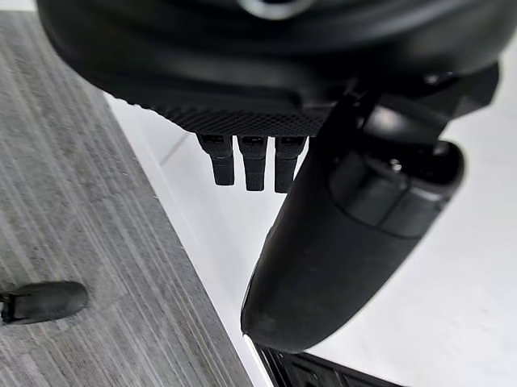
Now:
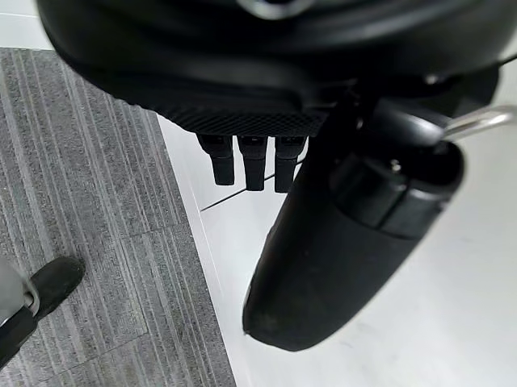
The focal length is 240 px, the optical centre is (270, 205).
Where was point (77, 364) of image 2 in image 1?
[59, 332]
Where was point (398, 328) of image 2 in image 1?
hidden
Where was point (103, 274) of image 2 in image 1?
[69, 241]
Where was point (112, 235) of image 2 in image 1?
[70, 201]
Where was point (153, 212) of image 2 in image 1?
[110, 175]
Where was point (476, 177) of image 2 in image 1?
hidden
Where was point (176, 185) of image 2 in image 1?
[129, 145]
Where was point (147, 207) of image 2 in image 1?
[102, 171]
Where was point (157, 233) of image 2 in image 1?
[118, 196]
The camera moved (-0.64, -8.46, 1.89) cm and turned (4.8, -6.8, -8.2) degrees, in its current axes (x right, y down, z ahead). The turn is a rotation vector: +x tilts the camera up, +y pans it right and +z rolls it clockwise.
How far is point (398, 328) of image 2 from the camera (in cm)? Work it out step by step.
In image 1: hidden, so can't triangulate
Depth ≈ 19.8 cm
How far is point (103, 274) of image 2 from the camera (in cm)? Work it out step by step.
In image 1: (69, 241)
Lens distortion: small
With the camera's turn undone = (69, 241) rotated by (-4.8, 6.8, 8.2) degrees = (107, 233)
Shift in y = 233 − 274 = -41 px
Pixels from centre = 233 − 205 = 28 px
Depth = (focal length × move down − pixels from centre × move ahead) / shift = (240 × (-8.46) − 28 × 1.89) / (-41) = (-2030.4 − 52.92) / (-41) = -2083.32 / (-41) = 50.8 cm
